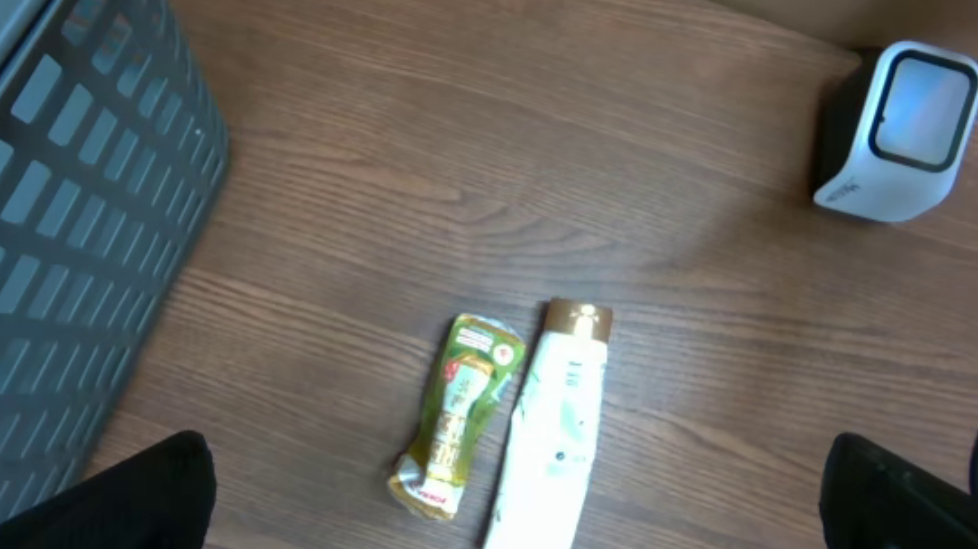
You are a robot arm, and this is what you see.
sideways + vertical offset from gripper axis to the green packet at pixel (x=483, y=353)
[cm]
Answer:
The gripper should go 1.7 centimeters left and 16.1 centimeters down.
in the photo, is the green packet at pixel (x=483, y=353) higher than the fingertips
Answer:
Yes.
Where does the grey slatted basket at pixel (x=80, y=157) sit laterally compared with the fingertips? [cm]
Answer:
Something like 19.0 centimeters left.
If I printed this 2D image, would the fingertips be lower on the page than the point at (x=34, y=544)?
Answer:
No.
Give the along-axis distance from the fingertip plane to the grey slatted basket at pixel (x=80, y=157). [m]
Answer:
The grey slatted basket at pixel (x=80, y=157): 0.179 meters.
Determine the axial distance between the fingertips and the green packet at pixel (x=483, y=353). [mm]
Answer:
Still 259 millimeters.
